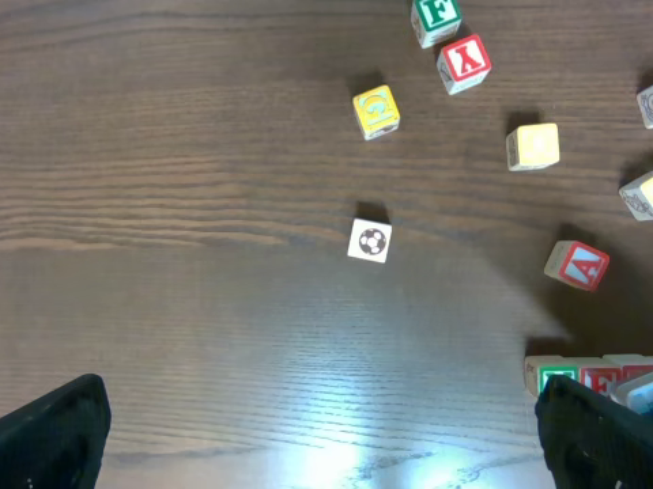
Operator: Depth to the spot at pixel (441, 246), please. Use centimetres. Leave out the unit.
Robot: 37.7
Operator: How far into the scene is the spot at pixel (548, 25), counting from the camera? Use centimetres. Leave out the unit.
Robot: 36.8
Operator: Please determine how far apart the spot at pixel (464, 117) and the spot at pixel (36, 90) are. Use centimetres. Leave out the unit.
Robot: 39.9
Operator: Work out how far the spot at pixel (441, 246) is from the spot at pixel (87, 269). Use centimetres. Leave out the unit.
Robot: 32.4
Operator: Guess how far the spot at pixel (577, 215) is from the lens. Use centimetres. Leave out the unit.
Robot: 36.6
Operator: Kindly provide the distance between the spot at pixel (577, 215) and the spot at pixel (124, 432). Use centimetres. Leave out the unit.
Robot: 44.5
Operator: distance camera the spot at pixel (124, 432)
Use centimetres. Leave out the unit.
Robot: 40.6
